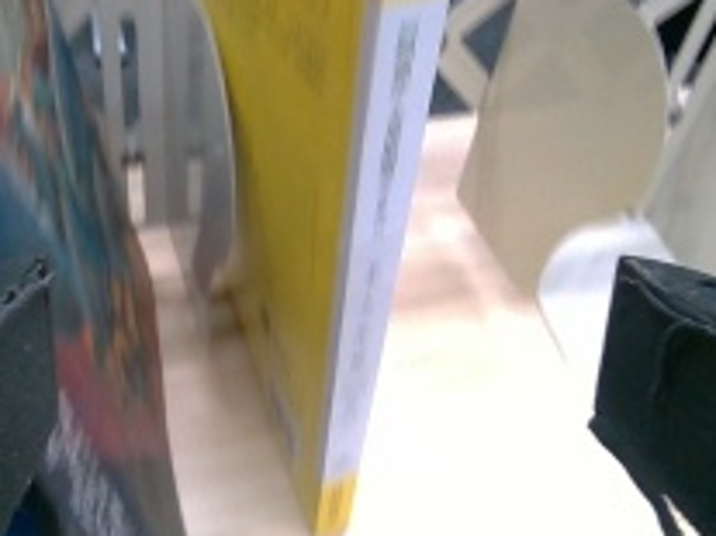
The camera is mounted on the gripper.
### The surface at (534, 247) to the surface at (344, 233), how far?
0.174 meters

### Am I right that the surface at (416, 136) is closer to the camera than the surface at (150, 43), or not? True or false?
True

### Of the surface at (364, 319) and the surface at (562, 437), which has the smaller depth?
The surface at (364, 319)

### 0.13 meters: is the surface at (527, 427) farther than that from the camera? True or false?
True

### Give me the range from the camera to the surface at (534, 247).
0.322 meters

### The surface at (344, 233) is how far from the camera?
0.165 meters

